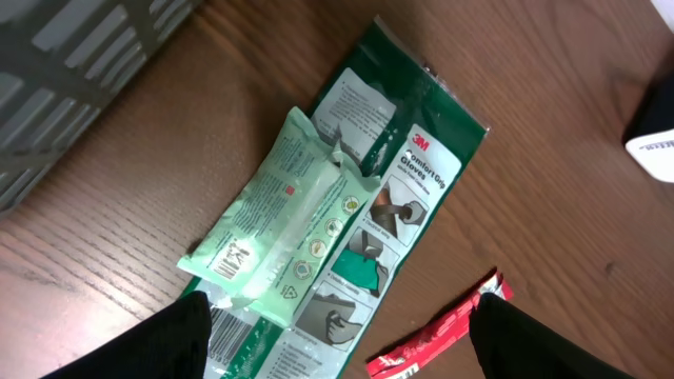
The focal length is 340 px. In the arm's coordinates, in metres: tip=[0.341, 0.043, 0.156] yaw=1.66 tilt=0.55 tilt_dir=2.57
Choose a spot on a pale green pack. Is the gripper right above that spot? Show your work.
Pale green pack: pixel (258, 256)
Where the gripper would land: (266, 236)
Error right in the image ≈ -0.004 m
Error up in the image ≈ -0.013 m
Image right, in the arm's axes = (cos(yaw), sin(yaw)) = (cos(1.66), sin(1.66)) = (-0.089, 0.996)
Image up, in the arm's axes = (-sin(yaw), cos(yaw)) = (-0.996, -0.089)
Move = error right * image right + error up * image up = -0.004 * (-0.089, 0.996) + (-0.013) * (-0.996, -0.089) = (0.013, -0.003) m
Target = tip + move = (0.341, 0.043) + (0.013, -0.003) = (0.354, 0.040) m
Distance to move = sqrt(0.013^2 + (-0.003)^2) = 0.013 m
Lined up (within 0.02 m)? 0.013 < 0.02, so yes
